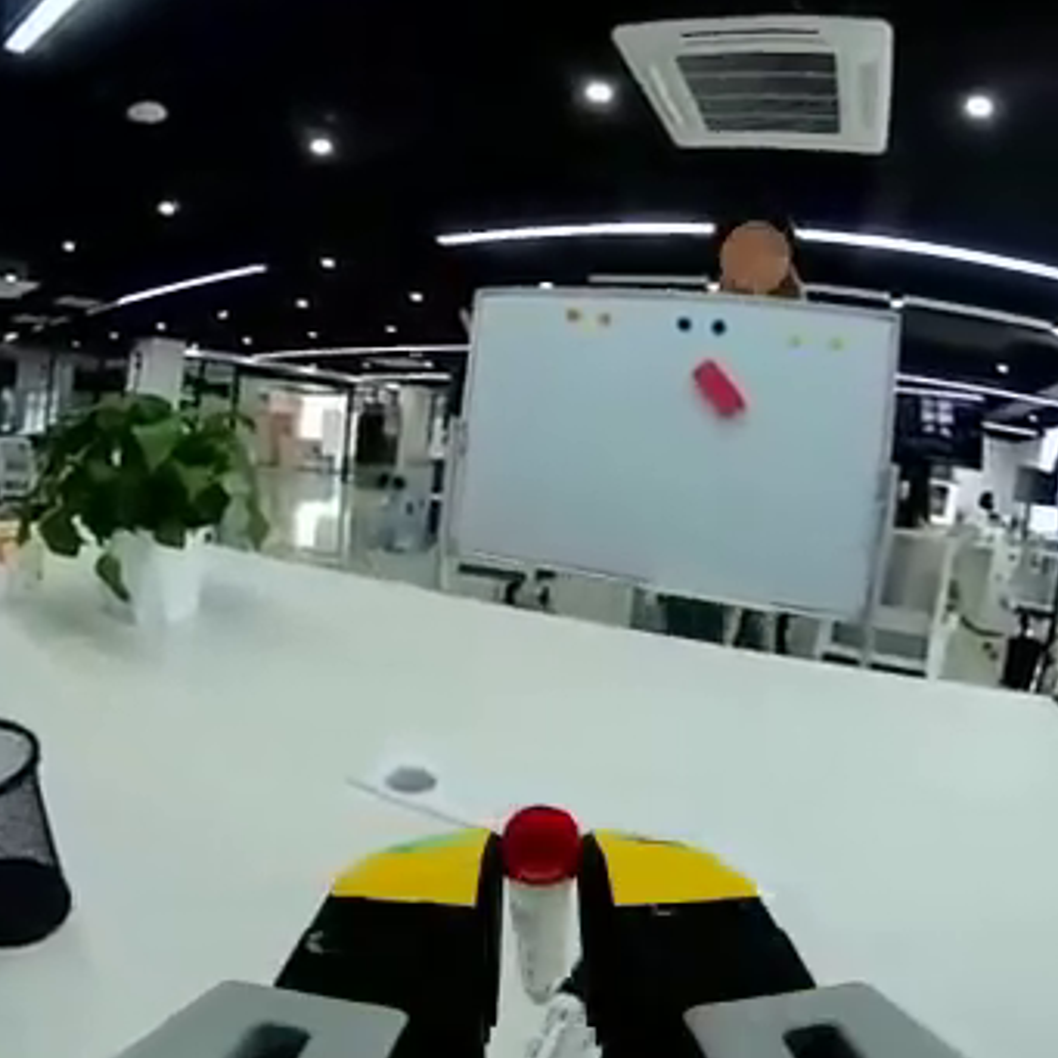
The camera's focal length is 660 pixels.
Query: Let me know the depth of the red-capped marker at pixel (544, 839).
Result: 10.7 cm
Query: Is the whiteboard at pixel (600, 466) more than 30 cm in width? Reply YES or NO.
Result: YES
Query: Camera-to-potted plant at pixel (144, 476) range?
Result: 68.3 cm
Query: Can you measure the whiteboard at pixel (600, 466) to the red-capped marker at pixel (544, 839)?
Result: 124.4 cm
